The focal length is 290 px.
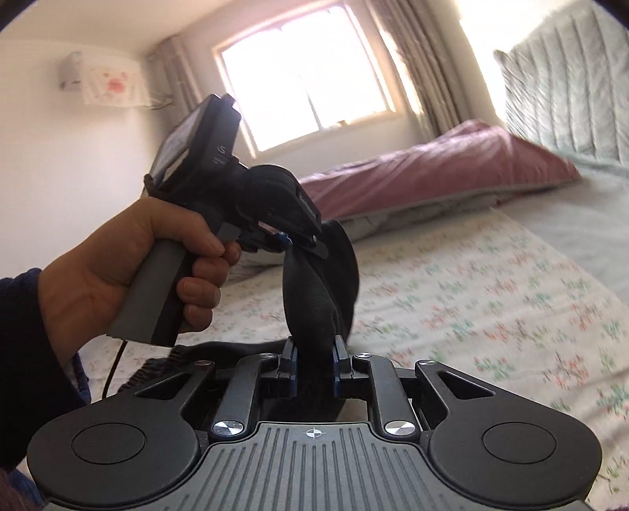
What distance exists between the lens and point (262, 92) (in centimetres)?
225.8

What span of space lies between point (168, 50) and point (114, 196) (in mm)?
1589

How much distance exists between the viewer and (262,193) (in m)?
0.190

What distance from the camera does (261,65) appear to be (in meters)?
2.133

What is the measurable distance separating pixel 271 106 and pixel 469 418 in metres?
2.755

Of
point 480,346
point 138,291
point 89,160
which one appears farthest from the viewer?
point 89,160

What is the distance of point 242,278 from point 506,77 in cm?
160.4

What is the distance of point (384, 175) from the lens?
744 millimetres

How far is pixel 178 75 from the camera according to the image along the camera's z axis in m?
2.002

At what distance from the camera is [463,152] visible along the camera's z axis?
69.2 centimetres

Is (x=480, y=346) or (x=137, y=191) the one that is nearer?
(x=480, y=346)

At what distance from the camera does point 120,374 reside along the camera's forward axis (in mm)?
531

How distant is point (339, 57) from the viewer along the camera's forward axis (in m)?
2.035

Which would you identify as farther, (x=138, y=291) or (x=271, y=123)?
(x=271, y=123)

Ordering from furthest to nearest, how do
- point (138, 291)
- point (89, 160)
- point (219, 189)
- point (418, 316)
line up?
1. point (89, 160)
2. point (418, 316)
3. point (219, 189)
4. point (138, 291)

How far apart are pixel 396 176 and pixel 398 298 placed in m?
0.400

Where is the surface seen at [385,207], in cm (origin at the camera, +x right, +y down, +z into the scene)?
(18.1, -16.6, 72.2)

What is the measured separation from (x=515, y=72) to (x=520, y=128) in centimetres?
30.0

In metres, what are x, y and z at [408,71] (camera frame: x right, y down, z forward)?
(0.729, -1.549, 1.790)

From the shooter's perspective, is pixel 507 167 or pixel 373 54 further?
pixel 373 54

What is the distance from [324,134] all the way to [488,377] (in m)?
2.452

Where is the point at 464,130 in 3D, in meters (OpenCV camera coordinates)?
(0.650, -0.618, 1.044)

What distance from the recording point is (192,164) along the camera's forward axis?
16.3cm
